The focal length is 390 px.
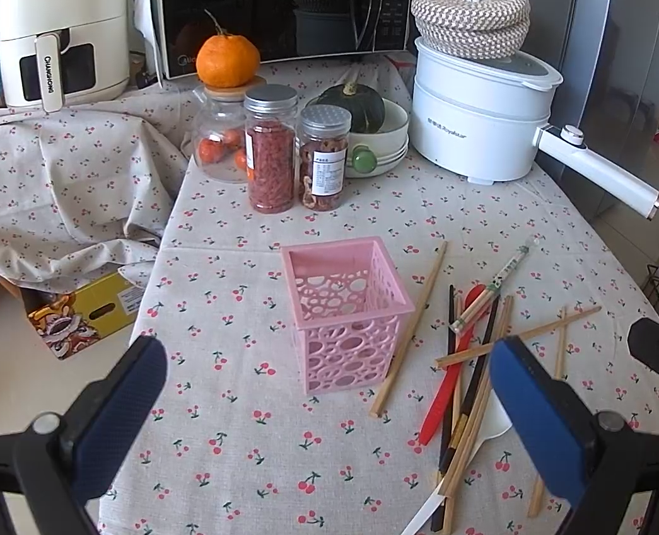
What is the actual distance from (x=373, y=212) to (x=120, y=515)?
1.393 ft

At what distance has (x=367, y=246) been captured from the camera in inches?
11.59

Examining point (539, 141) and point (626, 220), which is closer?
point (539, 141)

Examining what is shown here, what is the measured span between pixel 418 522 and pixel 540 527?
0.098 metres

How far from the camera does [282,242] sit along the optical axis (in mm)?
432

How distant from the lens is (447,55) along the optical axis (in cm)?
44.0

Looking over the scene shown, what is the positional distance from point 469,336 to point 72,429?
332 millimetres

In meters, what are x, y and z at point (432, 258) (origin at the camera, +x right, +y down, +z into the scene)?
(0.117, -0.010, 0.429)

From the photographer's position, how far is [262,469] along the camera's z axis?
0.255 metres

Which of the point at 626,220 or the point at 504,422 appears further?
the point at 626,220

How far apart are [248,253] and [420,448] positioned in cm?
26.5

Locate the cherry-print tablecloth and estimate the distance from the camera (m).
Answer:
[279, 479], 0.250 m

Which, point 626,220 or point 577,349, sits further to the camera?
point 626,220

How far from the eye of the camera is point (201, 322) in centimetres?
34.8

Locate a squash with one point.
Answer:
(355, 108)

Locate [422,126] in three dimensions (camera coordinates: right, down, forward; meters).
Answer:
(0.140, -0.208, 0.542)

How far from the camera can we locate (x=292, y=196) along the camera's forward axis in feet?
1.536

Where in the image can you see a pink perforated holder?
[345,310]

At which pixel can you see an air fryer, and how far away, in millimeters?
(58, 23), 375 millimeters

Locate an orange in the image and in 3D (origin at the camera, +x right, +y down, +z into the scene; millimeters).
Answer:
(227, 60), at (-124, -247, 408)

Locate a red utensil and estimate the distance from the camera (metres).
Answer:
(448, 389), 0.302 metres

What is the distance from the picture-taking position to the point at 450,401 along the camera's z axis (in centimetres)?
29.7

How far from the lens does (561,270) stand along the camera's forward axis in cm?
42.0
